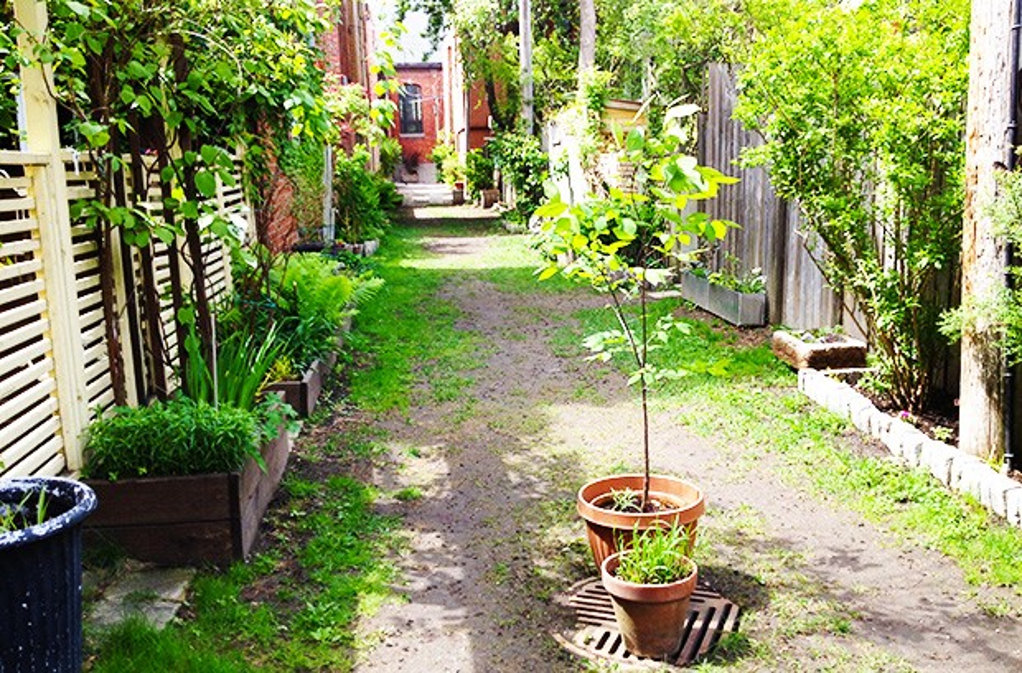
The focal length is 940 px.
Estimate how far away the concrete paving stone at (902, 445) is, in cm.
521.1
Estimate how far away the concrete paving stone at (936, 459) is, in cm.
492.2
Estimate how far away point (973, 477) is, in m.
4.648
